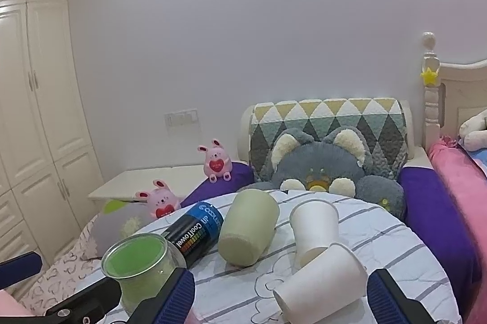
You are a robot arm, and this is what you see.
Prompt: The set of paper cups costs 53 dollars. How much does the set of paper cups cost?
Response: 53 dollars

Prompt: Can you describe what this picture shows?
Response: A round table with a white cloth holds several cups, a jar and a dark can, with a grey plush toy on a seat behind it and a bed and white cabinets at the sides of the room.

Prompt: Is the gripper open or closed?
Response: The gripper is open.

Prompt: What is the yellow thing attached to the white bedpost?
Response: A star decoration

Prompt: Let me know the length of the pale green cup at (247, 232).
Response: 121 mm

